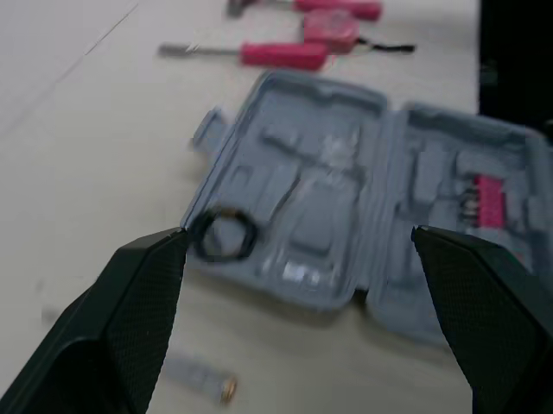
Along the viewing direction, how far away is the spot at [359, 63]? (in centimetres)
about 34.2 centimetres

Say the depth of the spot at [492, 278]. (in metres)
about 0.066 metres

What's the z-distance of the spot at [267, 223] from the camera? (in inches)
about 9.0 inches

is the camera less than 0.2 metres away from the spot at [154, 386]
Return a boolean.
true

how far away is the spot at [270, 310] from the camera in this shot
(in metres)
about 0.208 metres

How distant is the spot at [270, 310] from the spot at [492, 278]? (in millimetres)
about 157 millimetres

